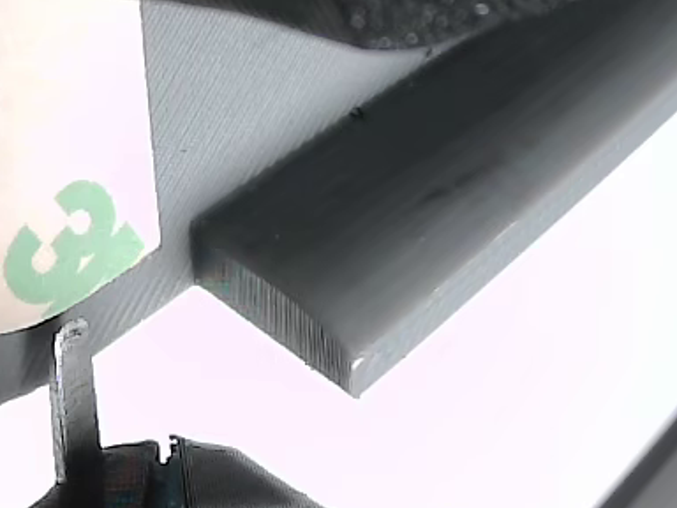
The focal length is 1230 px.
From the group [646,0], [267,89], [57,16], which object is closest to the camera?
[57,16]

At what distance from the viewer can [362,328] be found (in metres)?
0.110

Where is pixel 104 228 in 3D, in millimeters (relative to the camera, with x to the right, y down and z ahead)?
(-20, -2, 104)

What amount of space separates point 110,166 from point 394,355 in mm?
33

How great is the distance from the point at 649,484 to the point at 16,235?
0.684 meters

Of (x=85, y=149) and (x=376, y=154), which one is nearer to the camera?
(x=85, y=149)

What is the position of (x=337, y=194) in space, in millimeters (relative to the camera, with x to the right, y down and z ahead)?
(0, -6, 121)

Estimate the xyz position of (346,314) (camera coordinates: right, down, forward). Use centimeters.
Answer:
(0.1, 0.5, 11.1)

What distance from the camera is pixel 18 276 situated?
0.098 m

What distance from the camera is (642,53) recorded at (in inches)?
5.59

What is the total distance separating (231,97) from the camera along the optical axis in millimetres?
111

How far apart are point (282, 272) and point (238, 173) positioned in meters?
0.011

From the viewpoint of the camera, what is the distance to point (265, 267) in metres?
0.113

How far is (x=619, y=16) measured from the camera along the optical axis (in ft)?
0.479

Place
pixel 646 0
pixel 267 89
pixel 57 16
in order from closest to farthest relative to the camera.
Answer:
pixel 57 16 < pixel 267 89 < pixel 646 0

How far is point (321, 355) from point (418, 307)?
1.0 cm

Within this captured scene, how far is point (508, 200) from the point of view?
12.3cm

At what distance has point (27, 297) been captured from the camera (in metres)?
0.100

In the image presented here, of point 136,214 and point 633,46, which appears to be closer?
point 136,214

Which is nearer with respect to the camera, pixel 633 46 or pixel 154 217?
pixel 154 217

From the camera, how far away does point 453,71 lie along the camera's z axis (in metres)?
0.136
